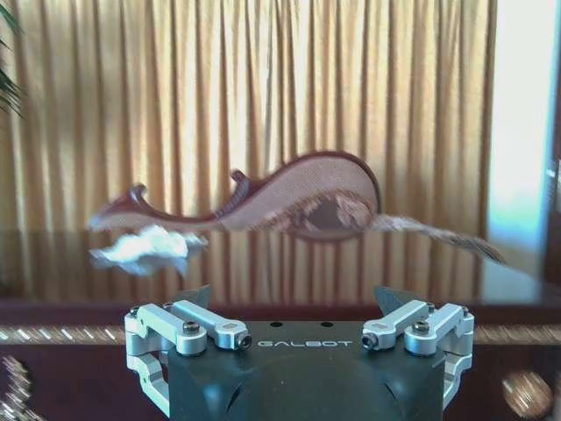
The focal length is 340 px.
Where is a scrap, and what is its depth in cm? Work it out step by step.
Location: (141, 250)
Edge pixels: (90, 253), (202, 248)
Apparent size = √((202 - 90)² + (253 - 248)²) = 112 px
Real size ≈ 17.1 cm
Depth = focal length · real size / apparent size = 340 · 17.1 / 112 = 51.9 cm
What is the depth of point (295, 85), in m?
2.41
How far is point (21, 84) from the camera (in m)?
2.34
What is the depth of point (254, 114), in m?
2.39
